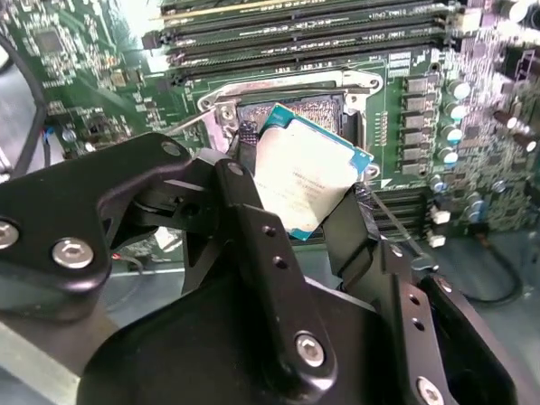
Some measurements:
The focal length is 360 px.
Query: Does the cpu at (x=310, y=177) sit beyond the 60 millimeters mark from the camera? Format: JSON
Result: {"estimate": true}
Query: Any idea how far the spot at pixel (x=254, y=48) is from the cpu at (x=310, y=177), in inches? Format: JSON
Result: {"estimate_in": 3.2}
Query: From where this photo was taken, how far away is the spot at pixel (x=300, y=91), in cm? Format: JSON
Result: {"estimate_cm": 19.7}
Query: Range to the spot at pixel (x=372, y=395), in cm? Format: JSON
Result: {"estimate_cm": 6.8}
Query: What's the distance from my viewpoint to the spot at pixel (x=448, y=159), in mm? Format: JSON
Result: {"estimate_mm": 211}
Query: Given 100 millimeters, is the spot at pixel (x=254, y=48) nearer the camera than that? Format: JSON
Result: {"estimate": false}
